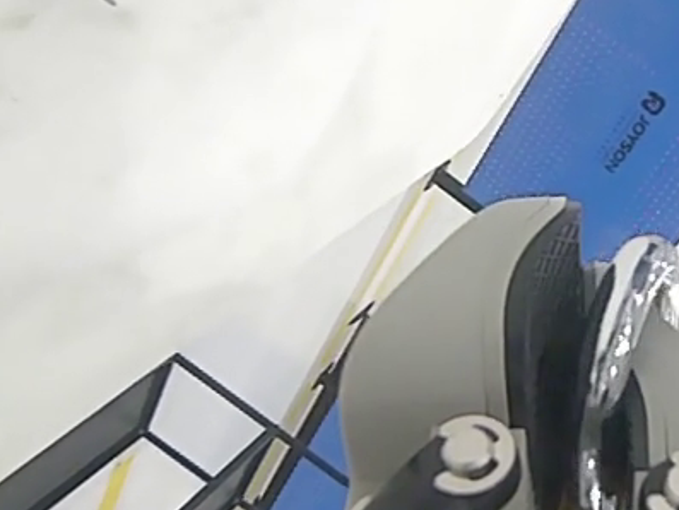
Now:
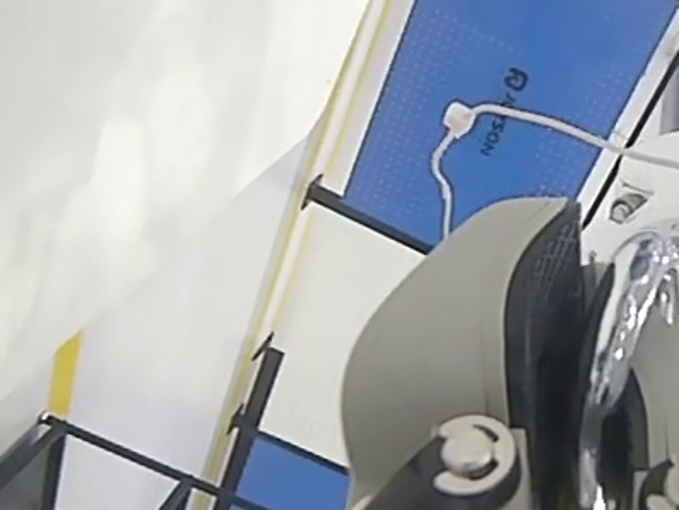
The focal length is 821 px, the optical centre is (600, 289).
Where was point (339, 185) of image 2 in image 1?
[463, 175]
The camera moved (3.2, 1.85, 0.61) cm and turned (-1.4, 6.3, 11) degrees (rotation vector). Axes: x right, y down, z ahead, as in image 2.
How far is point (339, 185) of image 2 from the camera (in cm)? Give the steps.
Match in image 1: (463, 175)
Lens distortion: small
Without the rotation = (463, 175) rotated by (1.4, -6.3, -11) degrees = (346, 189)
Disparity in x = 346 − 339 = 7 px, too small to triangulate
Depth ≈ 385.8 cm
